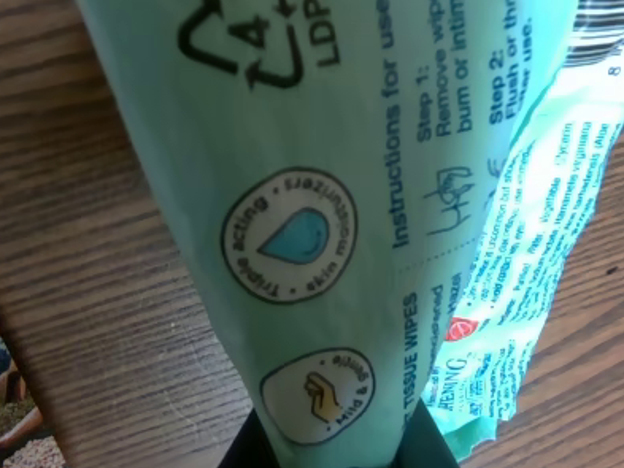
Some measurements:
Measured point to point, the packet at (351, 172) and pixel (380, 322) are 0.8 inches apart.
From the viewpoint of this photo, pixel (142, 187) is 5.0 inches away.
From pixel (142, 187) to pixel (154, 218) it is 0.3 inches.
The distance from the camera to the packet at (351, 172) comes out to 2.3 inches.
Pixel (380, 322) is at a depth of 2.5 inches.
